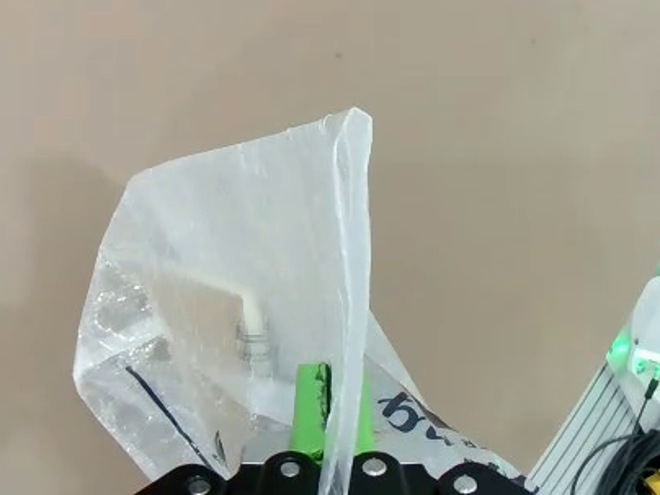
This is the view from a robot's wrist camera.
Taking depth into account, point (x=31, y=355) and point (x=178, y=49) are 0.186 meters apart.
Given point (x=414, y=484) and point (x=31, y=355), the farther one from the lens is point (x=31, y=355).
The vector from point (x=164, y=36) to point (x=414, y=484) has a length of 0.282 meters.
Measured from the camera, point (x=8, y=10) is 0.265 meters away.
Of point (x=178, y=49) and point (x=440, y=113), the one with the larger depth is point (x=440, y=113).
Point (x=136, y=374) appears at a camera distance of 0.294 meters.
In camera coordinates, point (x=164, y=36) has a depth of 0.308 meters.
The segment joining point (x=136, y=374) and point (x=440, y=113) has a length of 0.264 meters.
